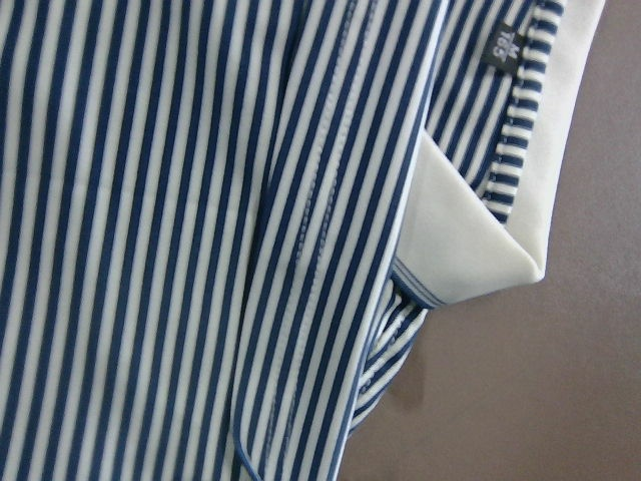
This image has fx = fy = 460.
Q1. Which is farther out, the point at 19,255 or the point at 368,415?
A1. The point at 368,415

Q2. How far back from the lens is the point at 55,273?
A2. 0.134m

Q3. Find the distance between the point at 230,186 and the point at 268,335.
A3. 0.049m

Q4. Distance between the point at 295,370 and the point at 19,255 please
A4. 0.089m

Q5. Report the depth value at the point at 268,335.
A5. 0.151m

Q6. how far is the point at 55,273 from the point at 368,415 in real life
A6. 0.116m

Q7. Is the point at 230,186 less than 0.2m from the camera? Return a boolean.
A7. True

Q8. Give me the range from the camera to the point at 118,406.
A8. 0.143m

